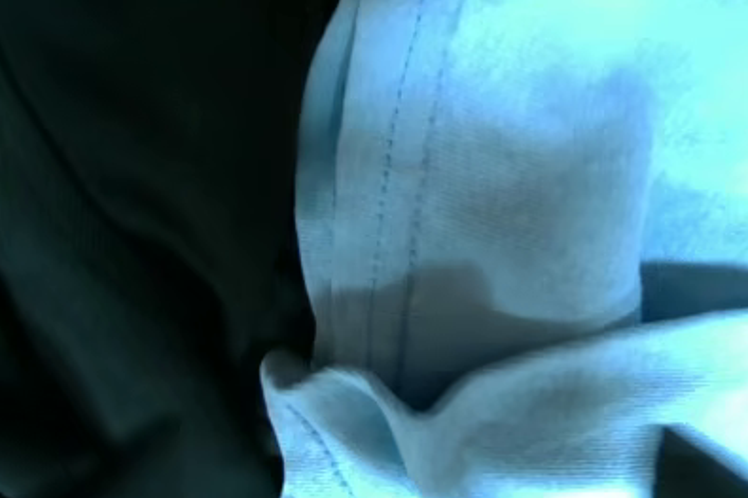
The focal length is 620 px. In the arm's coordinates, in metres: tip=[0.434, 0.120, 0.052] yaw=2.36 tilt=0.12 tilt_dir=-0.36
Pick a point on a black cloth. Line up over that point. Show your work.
Black cloth: pixel (71, 27)
Where the gripper would land: (436, 329)
Error right in the picture: about -0.062 m
Error up in the picture: about 0.055 m
Picture right, in the arm's axes = (cos(yaw), sin(yaw)) = (cos(2.36), sin(2.36)) = (-0.710, 0.704)
Picture up, in the arm's axes = (-sin(yaw), cos(yaw)) = (-0.704, -0.710)
Move = error right * picture right + error up * picture up = -0.062 * (-0.710, 0.704) + 0.055 * (-0.704, -0.710) = (0.005, -0.083) m
Target = tip + move = (0.434, 0.120) + (0.005, -0.083) = (0.439, 0.037) m
Distance to move = sqrt(0.005^2 + (-0.083)^2) = 0.083 m
Lined up to begin with (within 0.02 m)? 0.083 >= 0.02, so no
